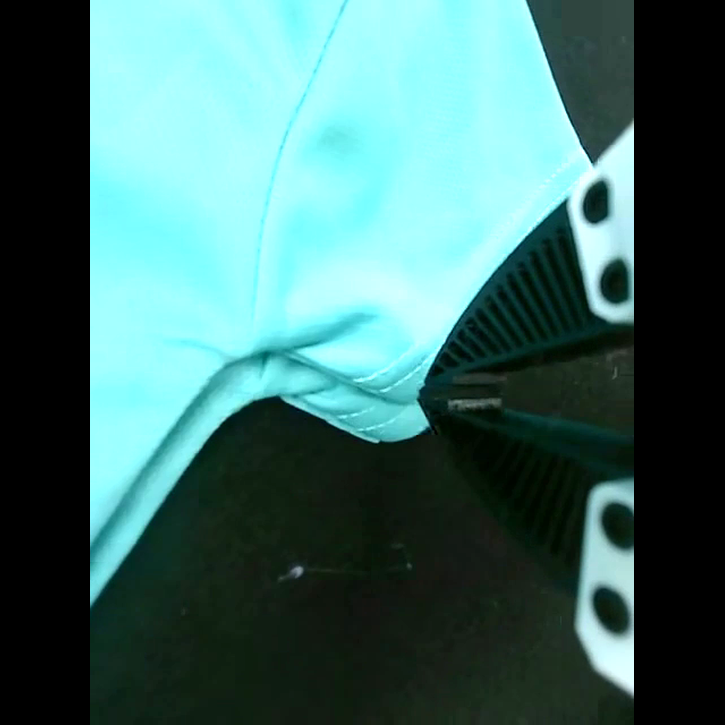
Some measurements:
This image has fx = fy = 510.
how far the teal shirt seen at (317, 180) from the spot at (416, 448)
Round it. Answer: ~3 inches
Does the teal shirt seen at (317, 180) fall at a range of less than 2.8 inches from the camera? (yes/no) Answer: no
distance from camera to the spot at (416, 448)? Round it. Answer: ~6 inches
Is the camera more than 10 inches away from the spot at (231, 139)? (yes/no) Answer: no
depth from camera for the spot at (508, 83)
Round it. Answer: ~6 inches
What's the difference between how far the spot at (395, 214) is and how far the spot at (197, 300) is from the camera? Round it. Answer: ~1 inch
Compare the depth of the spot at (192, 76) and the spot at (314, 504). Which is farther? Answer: the spot at (314, 504)
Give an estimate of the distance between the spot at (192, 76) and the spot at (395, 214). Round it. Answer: ~2 inches
